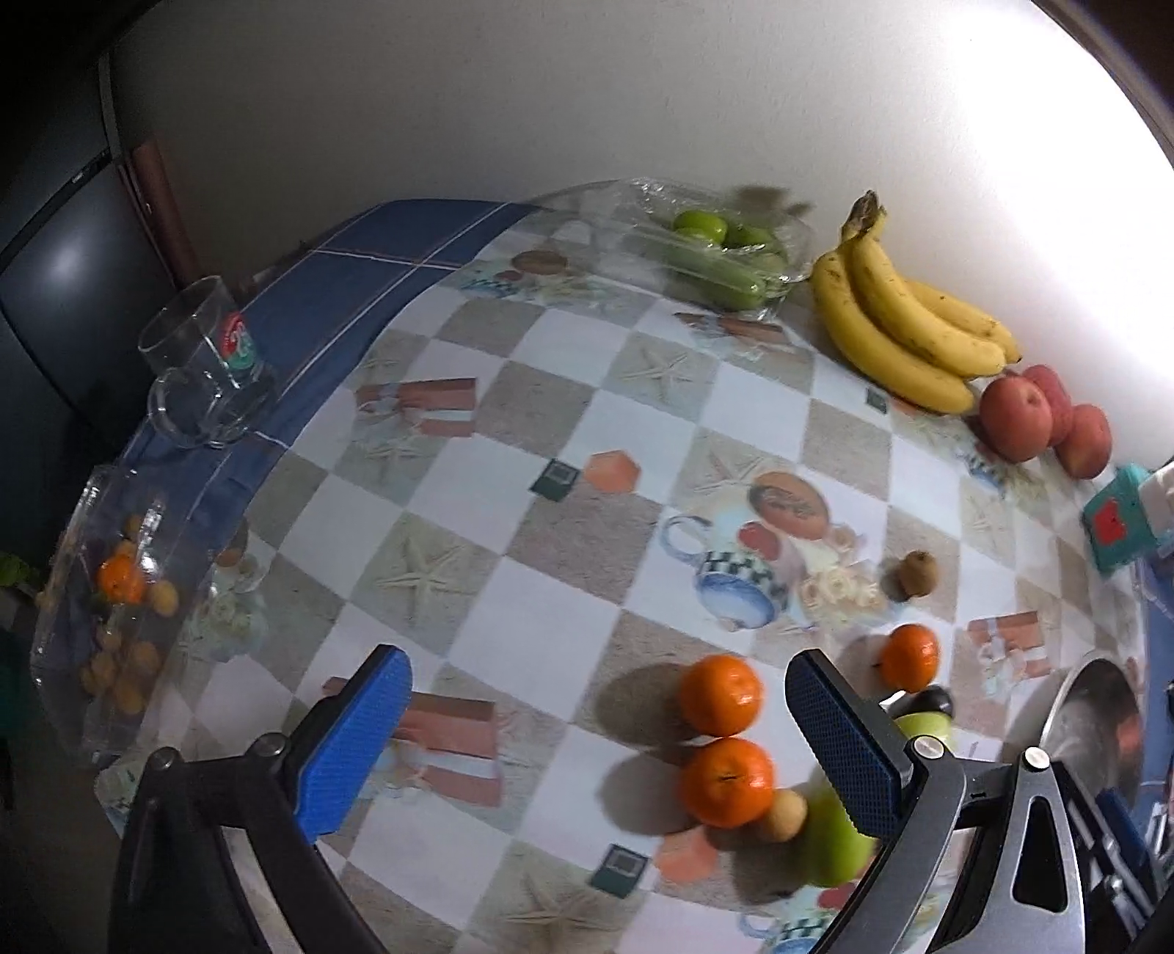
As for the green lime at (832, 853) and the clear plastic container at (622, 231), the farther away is the clear plastic container.
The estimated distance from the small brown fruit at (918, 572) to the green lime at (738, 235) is 12.7 inches.
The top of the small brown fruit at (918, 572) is 0.8 inches above the work surface.
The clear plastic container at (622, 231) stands 2.0 inches high.
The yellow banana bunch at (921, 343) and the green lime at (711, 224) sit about 8.5 inches from each other.
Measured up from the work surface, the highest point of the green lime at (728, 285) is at 1.5 inches.
